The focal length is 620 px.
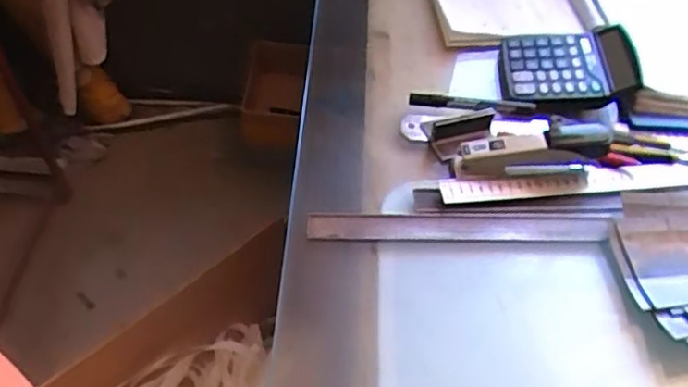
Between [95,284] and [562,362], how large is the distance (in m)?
1.246

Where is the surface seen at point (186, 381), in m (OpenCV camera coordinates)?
(-0.256, 0.306, 1.004)

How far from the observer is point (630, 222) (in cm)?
61.0

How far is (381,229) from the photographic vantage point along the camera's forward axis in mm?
592

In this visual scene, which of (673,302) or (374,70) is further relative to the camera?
(374,70)

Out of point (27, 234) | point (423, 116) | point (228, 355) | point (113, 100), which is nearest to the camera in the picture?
point (423, 116)

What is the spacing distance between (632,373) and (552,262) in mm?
116

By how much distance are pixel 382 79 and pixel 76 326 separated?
3.430 ft

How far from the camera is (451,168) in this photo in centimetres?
66.9

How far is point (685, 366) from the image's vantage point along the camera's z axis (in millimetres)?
528

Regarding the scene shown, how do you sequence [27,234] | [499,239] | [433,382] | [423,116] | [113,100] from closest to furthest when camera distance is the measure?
[433,382] < [499,239] < [423,116] < [27,234] < [113,100]

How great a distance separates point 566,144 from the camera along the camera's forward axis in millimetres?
634

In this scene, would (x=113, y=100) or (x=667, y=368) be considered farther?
(x=113, y=100)

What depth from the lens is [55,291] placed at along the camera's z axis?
58.05 inches

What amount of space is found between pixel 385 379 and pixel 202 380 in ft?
1.939

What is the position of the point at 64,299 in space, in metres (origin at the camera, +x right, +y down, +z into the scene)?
(-0.665, 0.252, 1.468)

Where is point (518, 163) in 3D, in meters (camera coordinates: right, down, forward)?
(0.179, -0.031, 0.634)

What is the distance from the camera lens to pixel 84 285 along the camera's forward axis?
1.488 meters

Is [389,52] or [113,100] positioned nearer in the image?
[389,52]

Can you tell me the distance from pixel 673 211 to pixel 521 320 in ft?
0.725

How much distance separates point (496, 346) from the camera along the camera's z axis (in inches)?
20.53

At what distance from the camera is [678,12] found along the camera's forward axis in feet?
3.235
